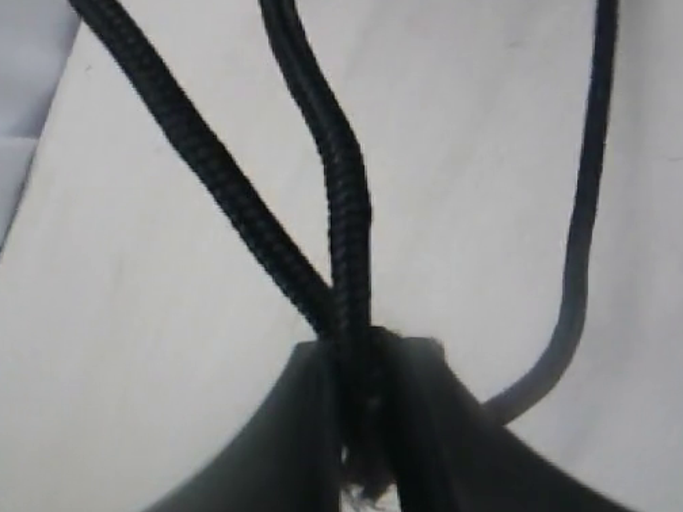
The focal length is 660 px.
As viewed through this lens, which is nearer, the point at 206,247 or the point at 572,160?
the point at 572,160

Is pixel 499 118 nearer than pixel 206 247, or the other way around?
pixel 499 118

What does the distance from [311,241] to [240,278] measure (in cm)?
5.0

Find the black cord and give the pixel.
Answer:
(338, 178)

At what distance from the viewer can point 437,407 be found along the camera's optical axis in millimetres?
90

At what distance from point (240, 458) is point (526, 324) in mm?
196

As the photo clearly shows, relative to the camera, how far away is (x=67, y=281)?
1.449 ft

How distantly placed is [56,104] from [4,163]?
0.165 ft

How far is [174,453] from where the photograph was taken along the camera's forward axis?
14.83 inches

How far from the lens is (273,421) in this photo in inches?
3.46

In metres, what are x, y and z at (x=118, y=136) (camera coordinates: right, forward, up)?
(-0.136, 0.413, 0.073)

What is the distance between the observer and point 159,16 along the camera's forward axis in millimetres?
392

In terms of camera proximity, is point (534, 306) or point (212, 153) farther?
point (534, 306)

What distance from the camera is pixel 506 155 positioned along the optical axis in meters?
0.263

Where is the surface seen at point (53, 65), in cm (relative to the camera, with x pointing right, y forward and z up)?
(-18.3, 43.2, 12.1)

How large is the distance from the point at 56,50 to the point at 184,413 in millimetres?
243

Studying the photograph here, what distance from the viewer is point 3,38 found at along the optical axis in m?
0.402

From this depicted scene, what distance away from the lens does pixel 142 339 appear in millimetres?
395
